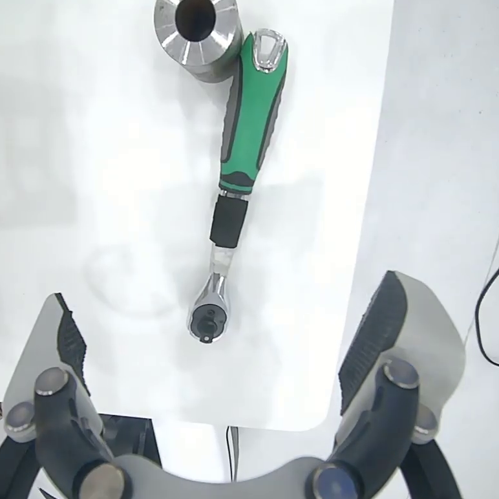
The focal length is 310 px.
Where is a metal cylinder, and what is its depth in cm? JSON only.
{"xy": [200, 24], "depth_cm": 14.1}
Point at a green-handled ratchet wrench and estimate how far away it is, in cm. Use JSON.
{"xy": [244, 133], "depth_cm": 18.0}
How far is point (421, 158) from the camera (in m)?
0.683
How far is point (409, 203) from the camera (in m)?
0.721
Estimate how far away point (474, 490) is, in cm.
103.5
